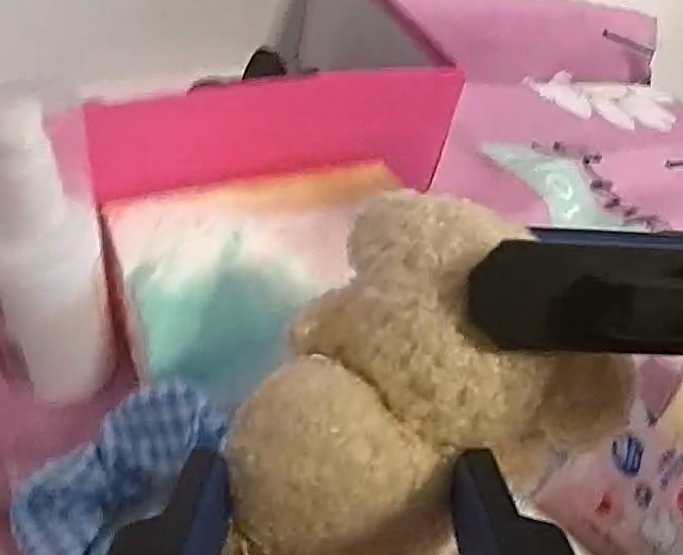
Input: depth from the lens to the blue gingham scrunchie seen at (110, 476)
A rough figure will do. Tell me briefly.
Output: Estimated at 172 mm.
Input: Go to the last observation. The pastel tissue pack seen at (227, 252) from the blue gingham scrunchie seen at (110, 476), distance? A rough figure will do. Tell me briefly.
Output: Approximately 84 mm.
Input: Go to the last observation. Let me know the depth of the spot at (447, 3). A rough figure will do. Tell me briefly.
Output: Maybe 476 mm.
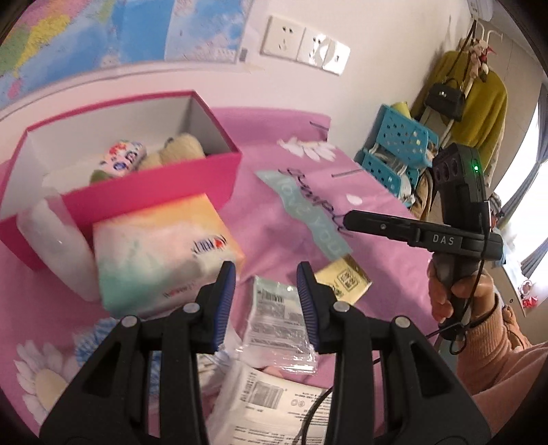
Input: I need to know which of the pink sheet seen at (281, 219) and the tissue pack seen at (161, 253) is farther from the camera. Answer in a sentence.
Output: The pink sheet is the farther one.
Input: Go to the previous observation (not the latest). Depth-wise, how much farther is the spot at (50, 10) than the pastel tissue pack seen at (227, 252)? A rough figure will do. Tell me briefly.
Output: By about 110 mm.
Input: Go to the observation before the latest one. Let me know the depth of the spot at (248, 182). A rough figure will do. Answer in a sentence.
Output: I'd estimate 257 mm.
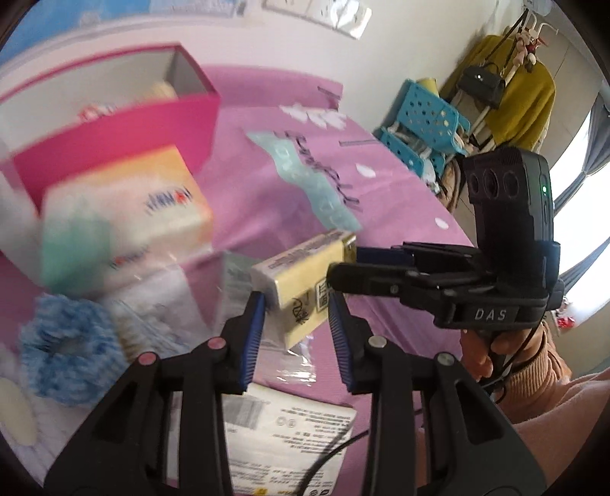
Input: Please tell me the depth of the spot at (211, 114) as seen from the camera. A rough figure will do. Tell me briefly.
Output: About 167 mm.
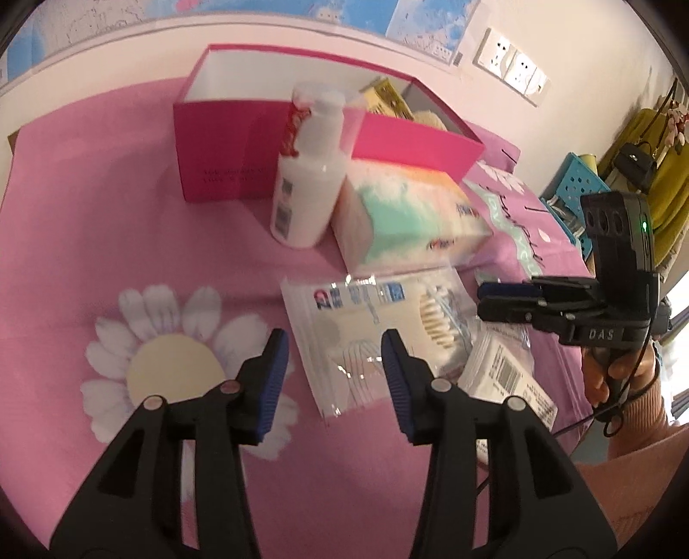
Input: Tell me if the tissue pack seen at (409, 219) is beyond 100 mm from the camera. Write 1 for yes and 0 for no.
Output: 1
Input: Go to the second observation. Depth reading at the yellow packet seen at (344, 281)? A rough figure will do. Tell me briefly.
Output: 208 mm, roughly.
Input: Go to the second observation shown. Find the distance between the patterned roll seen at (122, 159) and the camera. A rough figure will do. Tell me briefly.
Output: 230 mm, roughly.
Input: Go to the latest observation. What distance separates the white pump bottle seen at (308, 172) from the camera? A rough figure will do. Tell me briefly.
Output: Somewhere near 145 mm.
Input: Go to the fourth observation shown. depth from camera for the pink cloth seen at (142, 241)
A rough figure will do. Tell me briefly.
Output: 162 mm from the camera.
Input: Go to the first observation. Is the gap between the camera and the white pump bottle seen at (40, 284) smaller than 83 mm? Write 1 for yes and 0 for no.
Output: 0
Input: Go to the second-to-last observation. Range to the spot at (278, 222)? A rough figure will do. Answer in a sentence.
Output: I'd say 222 mm.
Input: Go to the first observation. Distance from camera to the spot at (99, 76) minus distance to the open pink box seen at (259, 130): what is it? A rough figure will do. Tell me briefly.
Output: By about 127 mm.
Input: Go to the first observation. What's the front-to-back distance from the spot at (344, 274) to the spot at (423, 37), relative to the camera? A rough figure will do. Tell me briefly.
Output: by 75 mm
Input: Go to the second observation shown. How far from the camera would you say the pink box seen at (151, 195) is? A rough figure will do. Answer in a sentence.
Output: Its depth is about 171 mm.
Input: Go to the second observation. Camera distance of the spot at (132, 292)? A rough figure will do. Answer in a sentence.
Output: That's 123 mm.
